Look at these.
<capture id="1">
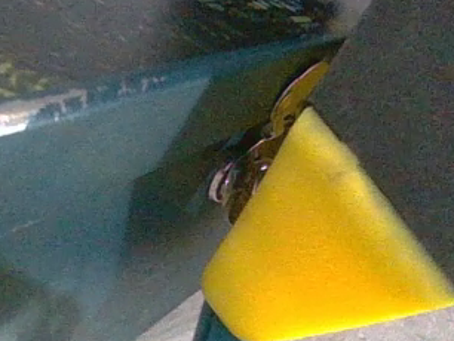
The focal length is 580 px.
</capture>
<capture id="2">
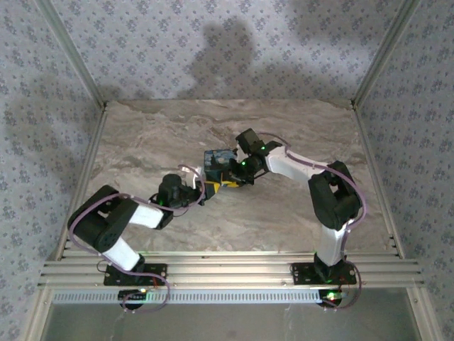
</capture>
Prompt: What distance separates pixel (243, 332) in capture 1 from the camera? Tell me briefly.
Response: Looks like 9.4 cm.

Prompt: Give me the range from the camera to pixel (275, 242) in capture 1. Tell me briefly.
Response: 8.6 cm from the camera.

